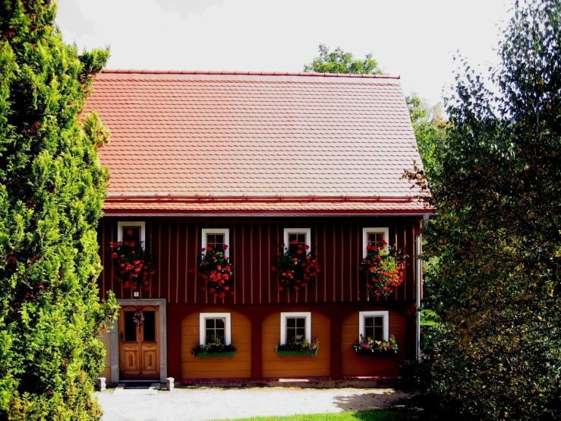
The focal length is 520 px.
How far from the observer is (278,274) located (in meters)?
12.8

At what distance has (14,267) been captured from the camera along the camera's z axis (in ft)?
24.9

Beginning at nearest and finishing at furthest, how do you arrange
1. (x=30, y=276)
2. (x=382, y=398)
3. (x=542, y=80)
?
(x=542, y=80), (x=30, y=276), (x=382, y=398)

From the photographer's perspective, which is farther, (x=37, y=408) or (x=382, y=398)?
(x=382, y=398)

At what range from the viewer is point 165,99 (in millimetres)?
15273

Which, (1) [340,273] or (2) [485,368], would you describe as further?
(1) [340,273]

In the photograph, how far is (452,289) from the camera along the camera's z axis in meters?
7.43

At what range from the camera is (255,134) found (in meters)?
14.6

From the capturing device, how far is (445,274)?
720 cm

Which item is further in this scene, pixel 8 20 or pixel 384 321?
pixel 384 321

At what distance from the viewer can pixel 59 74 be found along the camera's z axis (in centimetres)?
822

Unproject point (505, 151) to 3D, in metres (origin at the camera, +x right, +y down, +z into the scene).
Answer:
(2.95, -0.77, 6.79)

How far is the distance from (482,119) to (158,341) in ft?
31.1

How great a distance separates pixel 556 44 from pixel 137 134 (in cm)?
1079

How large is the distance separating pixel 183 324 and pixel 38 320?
557 centimetres

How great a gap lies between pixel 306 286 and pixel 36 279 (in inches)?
268

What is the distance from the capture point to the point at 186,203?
12594 millimetres

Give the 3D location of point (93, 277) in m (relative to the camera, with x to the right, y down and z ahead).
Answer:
(-3.40, 1.22, 9.40)

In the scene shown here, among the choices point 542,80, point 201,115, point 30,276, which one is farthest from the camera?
point 201,115

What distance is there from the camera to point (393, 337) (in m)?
13.2

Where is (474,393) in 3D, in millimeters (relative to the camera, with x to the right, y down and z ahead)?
(2718, 2564, 7254)

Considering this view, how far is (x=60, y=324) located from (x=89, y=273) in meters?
1.34

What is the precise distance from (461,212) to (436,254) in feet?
2.26
